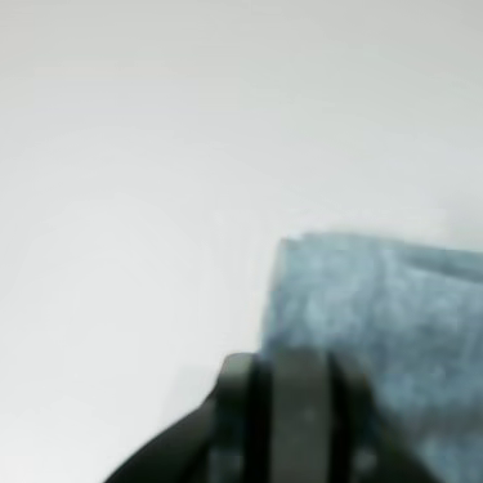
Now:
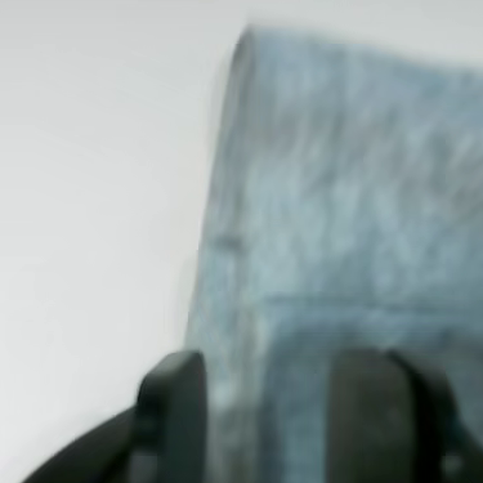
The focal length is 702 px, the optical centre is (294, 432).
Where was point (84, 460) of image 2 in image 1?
on the gripper
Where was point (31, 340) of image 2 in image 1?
out of view
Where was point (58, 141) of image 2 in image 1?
[132, 369]
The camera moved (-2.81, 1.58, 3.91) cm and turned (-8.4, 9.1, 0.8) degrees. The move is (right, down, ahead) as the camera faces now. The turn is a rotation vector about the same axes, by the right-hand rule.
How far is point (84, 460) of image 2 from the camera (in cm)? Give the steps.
In image 1: it moves with the camera, so can't triangulate
Estimated depth ≈ 9.3 cm
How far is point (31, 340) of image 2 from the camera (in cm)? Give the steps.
In image 1: out of view, so can't triangulate
Estimated depth ≈ 15.4 cm
